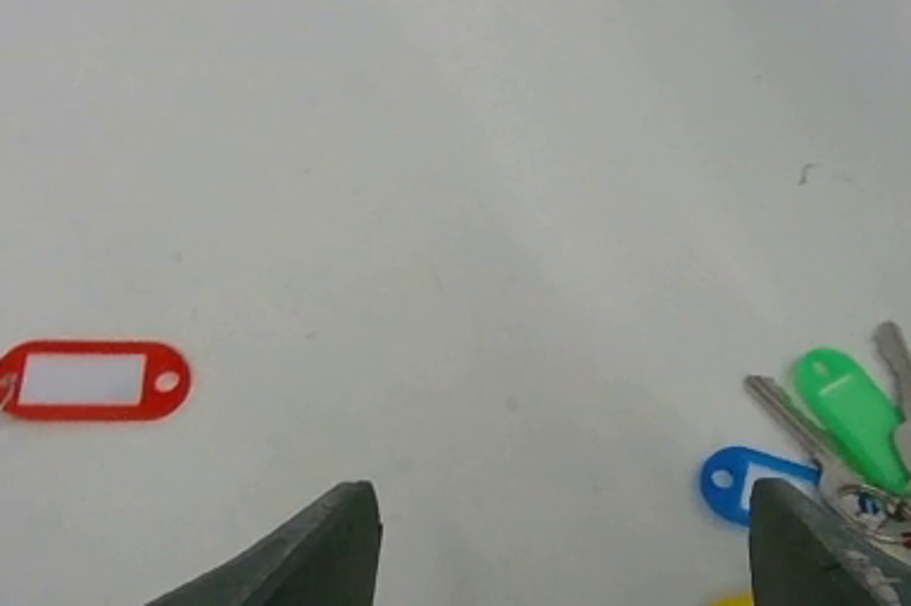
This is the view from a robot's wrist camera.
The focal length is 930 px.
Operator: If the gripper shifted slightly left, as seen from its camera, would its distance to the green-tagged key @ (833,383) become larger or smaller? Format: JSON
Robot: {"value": "larger"}
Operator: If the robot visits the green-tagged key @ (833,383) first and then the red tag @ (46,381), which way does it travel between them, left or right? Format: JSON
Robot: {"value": "left"}
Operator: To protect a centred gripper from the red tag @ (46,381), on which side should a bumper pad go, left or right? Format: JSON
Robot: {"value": "left"}
